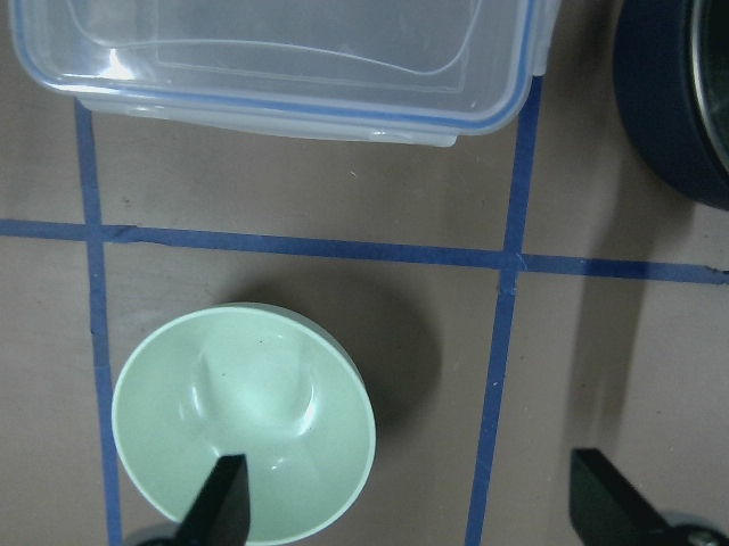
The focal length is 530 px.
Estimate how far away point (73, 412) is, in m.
0.335
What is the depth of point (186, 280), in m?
0.308
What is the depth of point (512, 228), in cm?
28.8
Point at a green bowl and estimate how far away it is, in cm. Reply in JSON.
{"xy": [246, 420], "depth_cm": 32.1}
